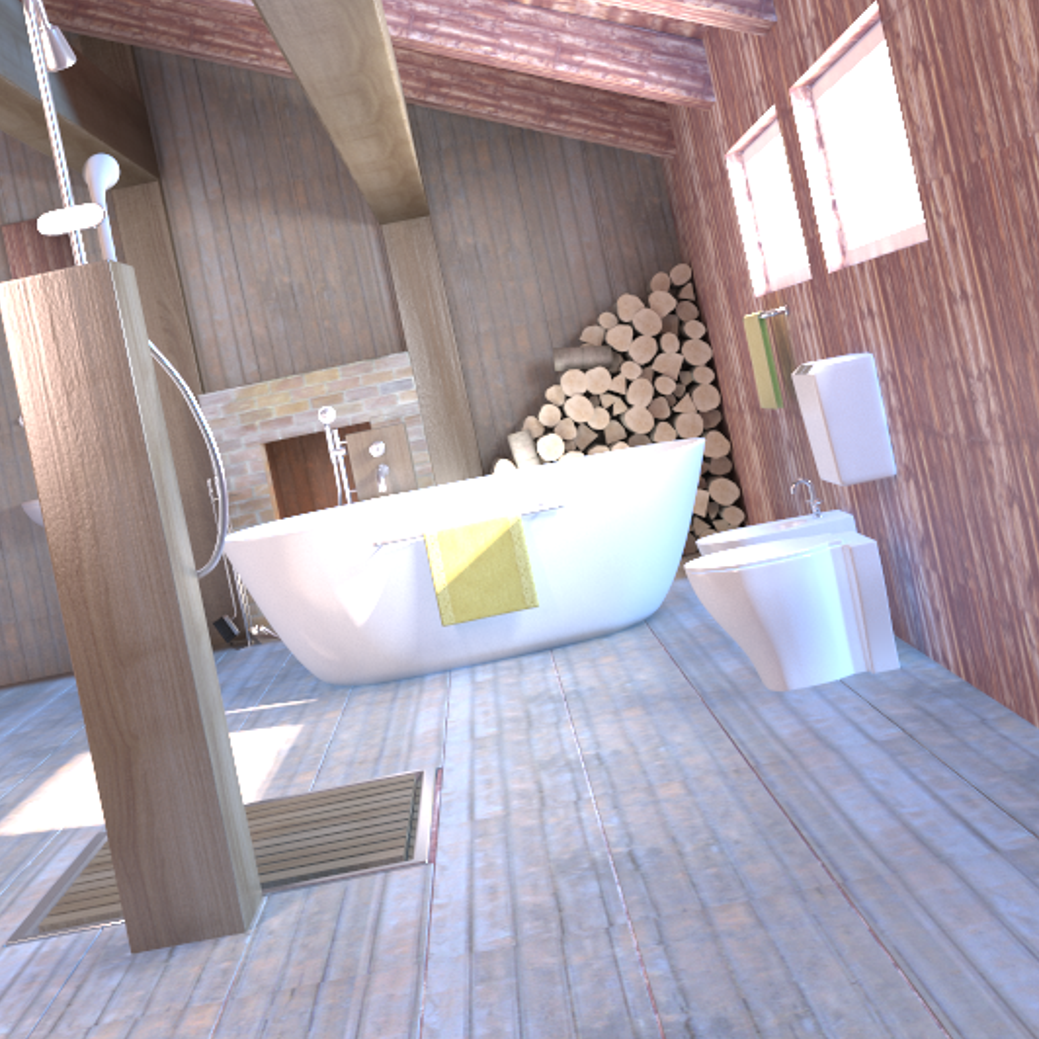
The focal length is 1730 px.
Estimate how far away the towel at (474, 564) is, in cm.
641.3
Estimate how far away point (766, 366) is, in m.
6.466
